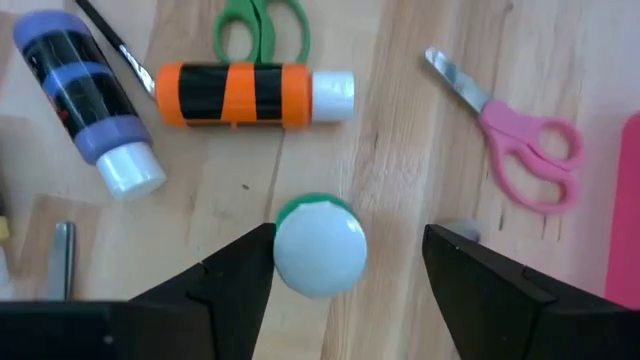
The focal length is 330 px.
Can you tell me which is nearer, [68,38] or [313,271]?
[313,271]

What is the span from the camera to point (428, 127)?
19.7 centimetres

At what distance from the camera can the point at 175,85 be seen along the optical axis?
0.527 feet

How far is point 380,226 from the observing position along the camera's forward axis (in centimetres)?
19.3

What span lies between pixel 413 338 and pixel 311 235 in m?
0.14

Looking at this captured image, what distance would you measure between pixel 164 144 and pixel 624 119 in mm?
282

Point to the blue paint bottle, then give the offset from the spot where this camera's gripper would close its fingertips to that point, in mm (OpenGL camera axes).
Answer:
(89, 97), offset (-124, 60, -49)

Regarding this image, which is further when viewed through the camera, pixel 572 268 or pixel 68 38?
pixel 572 268

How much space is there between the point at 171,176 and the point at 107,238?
0.05 meters

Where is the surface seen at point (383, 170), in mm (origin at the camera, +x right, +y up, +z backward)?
(38, 7, -194)

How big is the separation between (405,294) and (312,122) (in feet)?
0.38

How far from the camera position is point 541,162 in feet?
0.63

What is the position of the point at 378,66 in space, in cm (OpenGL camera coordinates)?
(3.6, 7.0, -19.8)

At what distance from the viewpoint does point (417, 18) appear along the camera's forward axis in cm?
20.0

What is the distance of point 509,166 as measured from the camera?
0.20m

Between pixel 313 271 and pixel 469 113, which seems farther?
pixel 469 113

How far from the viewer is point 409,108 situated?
0.646 feet

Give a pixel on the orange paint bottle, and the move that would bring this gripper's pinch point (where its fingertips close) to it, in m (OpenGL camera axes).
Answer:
(250, 94), offset (-0.045, 0.062, -0.054)

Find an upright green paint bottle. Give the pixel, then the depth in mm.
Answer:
(319,243), 95 mm

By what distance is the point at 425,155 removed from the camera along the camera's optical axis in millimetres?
196
